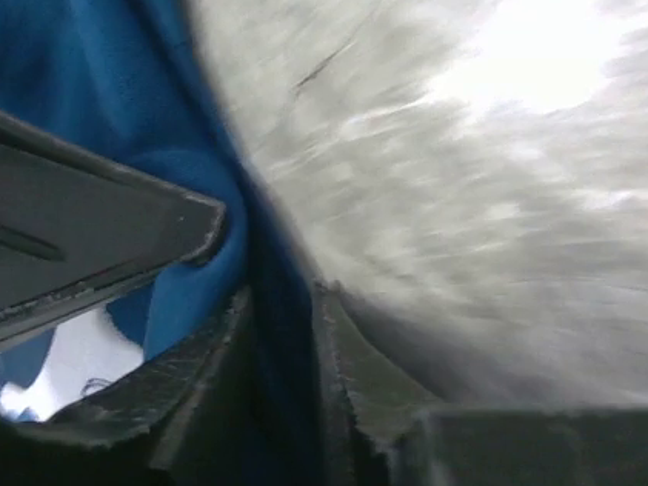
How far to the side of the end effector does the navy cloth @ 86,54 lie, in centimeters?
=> 5 cm left
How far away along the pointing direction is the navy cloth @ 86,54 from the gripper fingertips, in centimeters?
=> 6 cm
